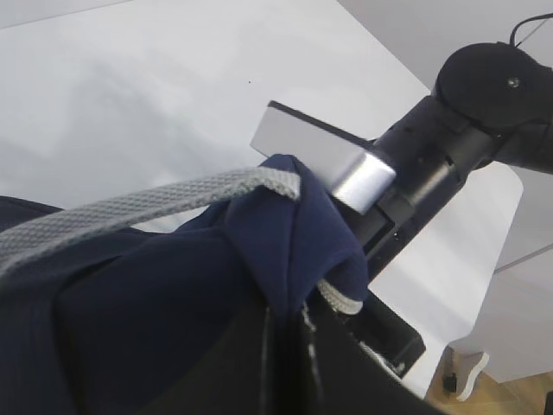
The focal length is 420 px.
| the surface at (52,168) vs the surface at (498,170) nearer camera | The surface at (52,168). |
| the surface at (442,39) camera depth | 955 mm. |
| range the surface at (232,157) to the surface at (52,168) | 195 mm. |
| the surface at (306,29) distance from lens | 767 mm. |
| the surface at (534,372) distance from viewpoint | 1567 mm. |
| distance camera to the surface at (330,375) | 71 mm. |
